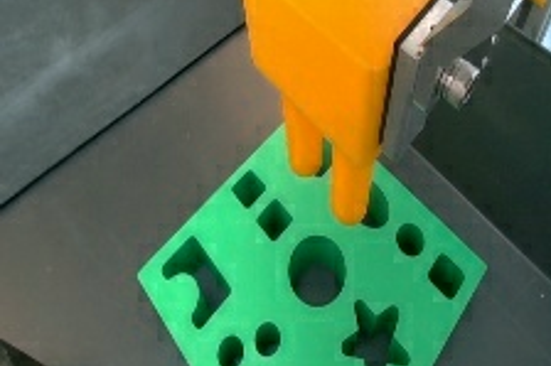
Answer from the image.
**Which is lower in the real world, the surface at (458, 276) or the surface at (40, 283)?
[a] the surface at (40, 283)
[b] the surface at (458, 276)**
a

